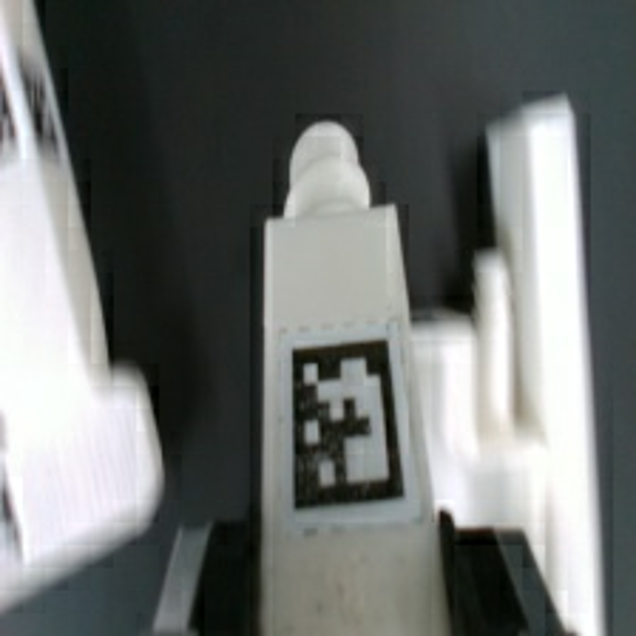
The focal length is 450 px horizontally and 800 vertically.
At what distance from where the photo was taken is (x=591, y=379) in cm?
24.1

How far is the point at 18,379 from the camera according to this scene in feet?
0.579

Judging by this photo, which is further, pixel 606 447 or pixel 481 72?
pixel 606 447

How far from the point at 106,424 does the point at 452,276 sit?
161mm

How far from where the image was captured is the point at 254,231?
0.684ft

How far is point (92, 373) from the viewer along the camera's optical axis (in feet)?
0.591

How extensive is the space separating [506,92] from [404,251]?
2.59 inches

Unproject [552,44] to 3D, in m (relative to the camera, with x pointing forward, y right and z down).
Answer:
(0.220, 0.112, -0.074)

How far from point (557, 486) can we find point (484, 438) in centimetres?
3.5

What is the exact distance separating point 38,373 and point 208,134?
0.288 feet

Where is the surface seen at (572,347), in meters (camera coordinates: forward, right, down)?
(0.205, 0.114, 0.009)

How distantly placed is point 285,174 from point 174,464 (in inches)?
3.67

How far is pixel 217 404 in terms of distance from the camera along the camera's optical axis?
213mm

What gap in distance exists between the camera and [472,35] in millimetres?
214

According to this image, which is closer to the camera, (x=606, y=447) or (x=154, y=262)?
(x=154, y=262)

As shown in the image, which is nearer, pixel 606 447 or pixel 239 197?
pixel 239 197

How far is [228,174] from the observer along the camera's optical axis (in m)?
0.204

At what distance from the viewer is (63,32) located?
0.628 feet

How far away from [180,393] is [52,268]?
61 mm

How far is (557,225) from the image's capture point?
0.660ft

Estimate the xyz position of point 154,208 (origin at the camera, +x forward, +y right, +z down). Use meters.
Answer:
(0.202, -0.075, -0.026)
